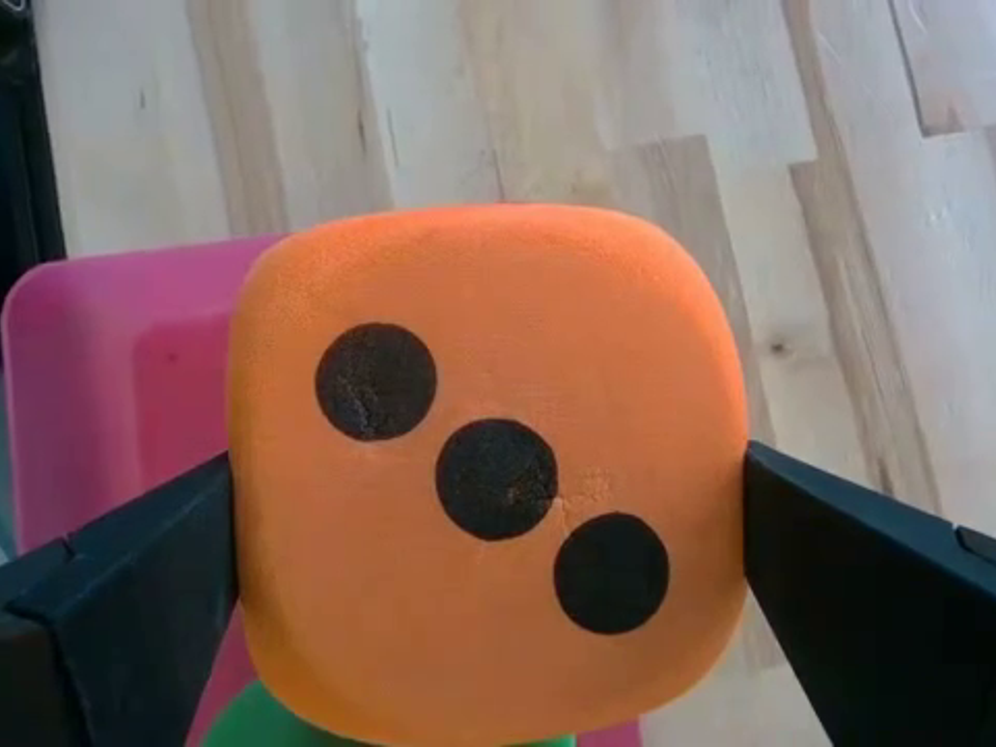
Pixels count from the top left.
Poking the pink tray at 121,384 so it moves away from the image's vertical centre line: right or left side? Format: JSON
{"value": "right"}

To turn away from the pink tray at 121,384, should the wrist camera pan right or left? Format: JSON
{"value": "right"}

